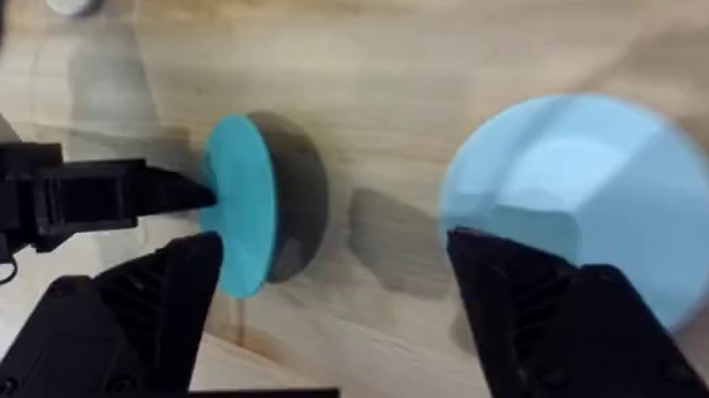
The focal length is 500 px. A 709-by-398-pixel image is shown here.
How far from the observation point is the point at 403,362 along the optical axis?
0.28 meters

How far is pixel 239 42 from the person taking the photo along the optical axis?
328 mm

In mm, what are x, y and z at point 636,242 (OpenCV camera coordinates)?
(118, 19, 214)

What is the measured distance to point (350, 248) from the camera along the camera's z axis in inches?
11.60

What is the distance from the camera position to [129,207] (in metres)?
0.29

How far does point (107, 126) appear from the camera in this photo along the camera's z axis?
0.41 metres

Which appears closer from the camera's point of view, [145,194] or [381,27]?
[381,27]

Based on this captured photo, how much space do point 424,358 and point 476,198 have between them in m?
0.10

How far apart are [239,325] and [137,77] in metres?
0.21

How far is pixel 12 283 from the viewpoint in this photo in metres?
0.52

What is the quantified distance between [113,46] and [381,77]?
0.821ft

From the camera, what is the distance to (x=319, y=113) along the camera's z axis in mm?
299

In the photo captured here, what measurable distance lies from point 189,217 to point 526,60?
0.833 feet

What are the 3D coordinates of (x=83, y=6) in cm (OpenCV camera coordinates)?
(-22.6, -16.1, 40.3)

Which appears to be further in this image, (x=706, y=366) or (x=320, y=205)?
(x=320, y=205)

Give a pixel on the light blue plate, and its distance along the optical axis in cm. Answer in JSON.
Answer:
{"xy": [583, 202], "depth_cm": 22.5}

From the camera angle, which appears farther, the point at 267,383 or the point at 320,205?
the point at 267,383

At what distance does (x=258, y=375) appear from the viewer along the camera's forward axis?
342mm
